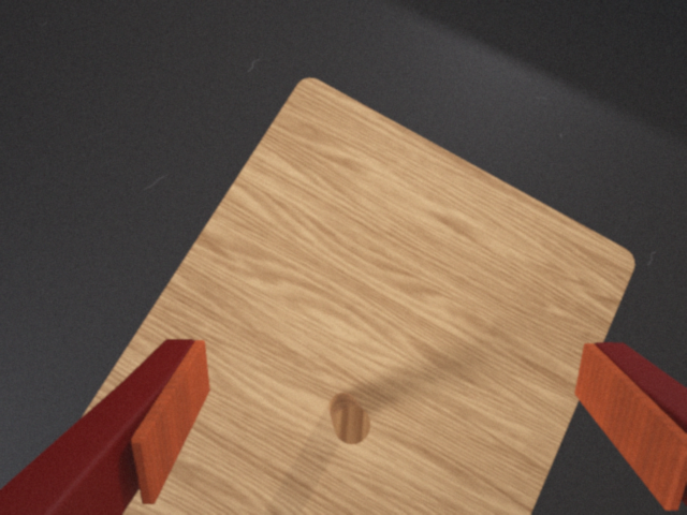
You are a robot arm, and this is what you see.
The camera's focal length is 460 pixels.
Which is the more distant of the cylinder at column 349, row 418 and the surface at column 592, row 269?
The surface at column 592, row 269.
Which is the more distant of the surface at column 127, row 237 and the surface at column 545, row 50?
The surface at column 545, row 50.
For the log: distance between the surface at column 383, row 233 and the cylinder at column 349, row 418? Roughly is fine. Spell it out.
One hundred thirty-eight millimetres.
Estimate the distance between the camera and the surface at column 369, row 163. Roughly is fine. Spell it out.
Three hundred thirty-eight millimetres.
